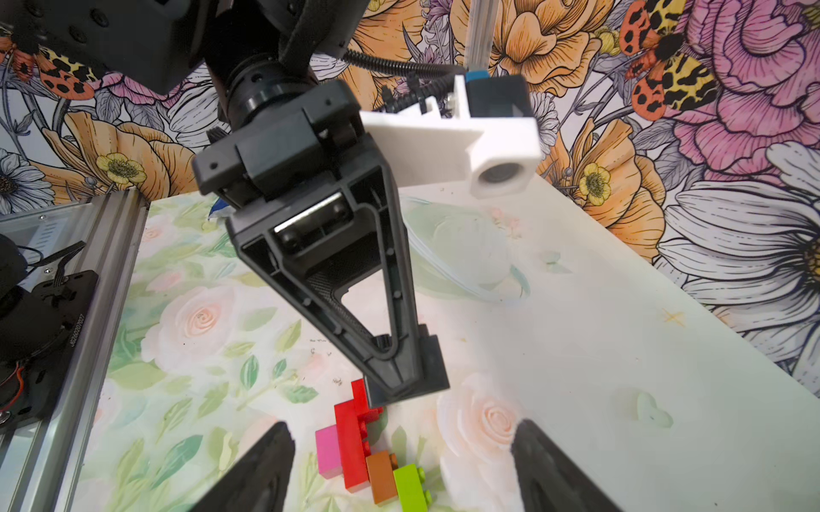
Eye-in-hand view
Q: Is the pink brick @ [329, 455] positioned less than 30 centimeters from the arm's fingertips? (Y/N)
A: Y
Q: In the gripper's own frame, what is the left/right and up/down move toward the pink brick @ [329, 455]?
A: left: 6.4 centimeters, down: 15.5 centimeters
